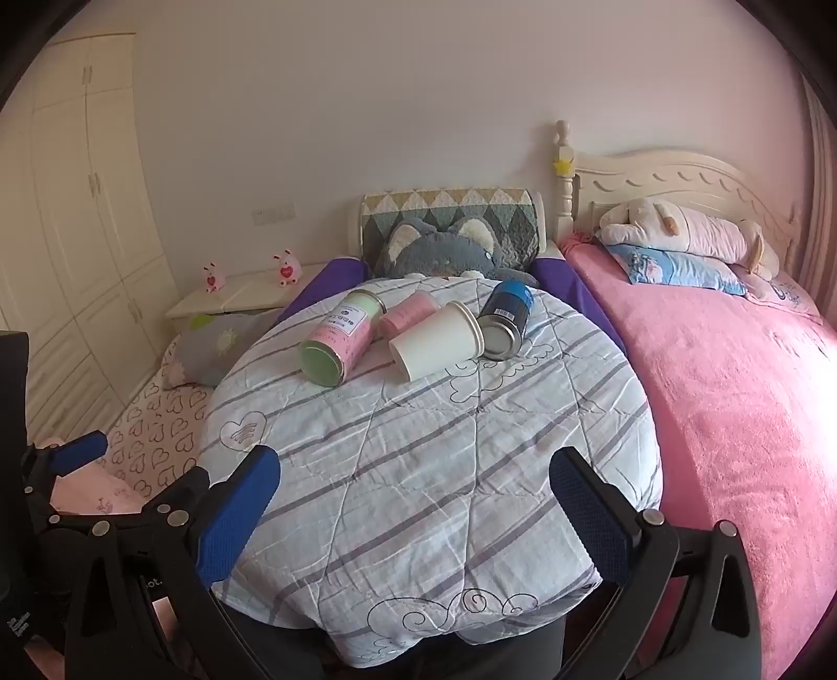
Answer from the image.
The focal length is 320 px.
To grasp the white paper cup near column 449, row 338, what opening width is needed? Roughly 2.3in.
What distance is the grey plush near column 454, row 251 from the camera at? 39.9in from the camera.
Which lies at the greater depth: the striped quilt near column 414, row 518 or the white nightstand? That would be the white nightstand.
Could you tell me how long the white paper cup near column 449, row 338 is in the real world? Around 3.9in, longest side.
